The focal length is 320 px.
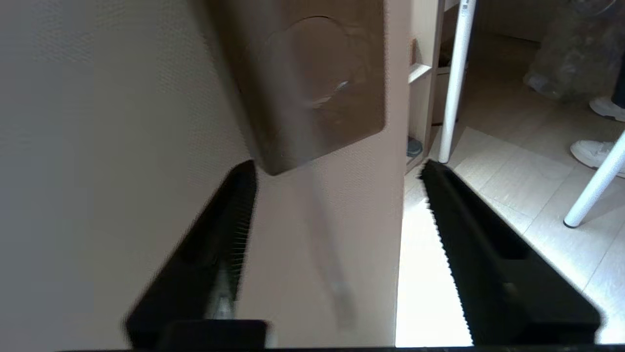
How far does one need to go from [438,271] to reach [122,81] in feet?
3.457

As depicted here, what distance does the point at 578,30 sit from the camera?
4.142 ft

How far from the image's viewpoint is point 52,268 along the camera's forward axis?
184 millimetres

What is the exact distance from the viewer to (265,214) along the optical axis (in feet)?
0.806

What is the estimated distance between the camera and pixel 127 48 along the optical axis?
0.142 m

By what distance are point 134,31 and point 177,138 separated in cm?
5.8

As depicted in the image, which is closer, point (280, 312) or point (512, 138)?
point (280, 312)

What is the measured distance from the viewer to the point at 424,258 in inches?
41.59

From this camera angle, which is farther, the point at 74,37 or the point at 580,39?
the point at 580,39

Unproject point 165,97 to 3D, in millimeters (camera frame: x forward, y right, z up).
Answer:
(163, -75, 45)

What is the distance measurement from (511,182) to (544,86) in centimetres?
60.9

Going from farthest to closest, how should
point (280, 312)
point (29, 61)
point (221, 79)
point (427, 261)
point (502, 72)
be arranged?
1. point (502, 72)
2. point (427, 261)
3. point (280, 312)
4. point (221, 79)
5. point (29, 61)

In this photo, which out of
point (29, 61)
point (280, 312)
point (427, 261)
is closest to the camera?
point (29, 61)

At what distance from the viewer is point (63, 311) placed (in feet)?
0.672

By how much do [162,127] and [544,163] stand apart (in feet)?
4.783

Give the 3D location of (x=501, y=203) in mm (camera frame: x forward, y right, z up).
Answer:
(1146, 684, -68)

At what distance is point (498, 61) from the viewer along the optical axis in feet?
5.720

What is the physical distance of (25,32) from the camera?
12.1 cm

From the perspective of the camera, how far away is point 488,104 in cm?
151.8

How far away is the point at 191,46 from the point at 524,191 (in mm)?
1318

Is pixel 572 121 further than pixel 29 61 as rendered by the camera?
Yes

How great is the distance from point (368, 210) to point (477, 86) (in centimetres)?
161.6

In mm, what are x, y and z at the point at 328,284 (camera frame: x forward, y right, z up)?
(376, 19, -118)
